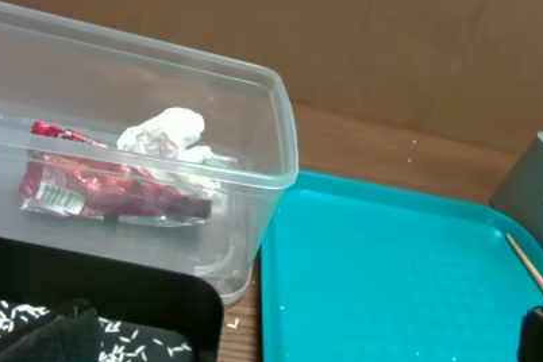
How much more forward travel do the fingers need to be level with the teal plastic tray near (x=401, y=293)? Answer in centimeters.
~20.8cm

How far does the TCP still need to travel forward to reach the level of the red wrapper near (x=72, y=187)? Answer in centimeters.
~13.5cm

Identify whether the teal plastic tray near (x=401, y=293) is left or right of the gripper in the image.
right

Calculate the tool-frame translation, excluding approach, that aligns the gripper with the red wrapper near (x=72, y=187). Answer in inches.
5.1in left; 1.6in down

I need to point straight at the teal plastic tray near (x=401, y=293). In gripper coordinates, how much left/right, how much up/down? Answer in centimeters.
7.4cm right; 17.9cm down

